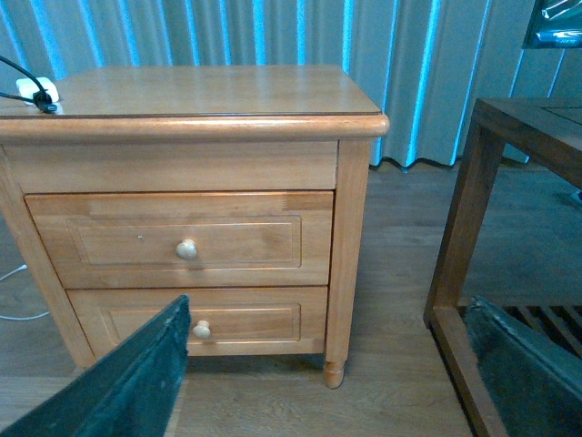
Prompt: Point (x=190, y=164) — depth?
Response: about 16.3 in

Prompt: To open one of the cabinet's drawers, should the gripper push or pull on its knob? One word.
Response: Pull

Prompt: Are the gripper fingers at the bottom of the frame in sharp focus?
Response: No, they look blurry compared with the furniture behind them.

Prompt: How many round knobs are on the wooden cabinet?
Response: There are two round knobs on it.

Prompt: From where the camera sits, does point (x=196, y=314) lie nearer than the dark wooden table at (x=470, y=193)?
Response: yes

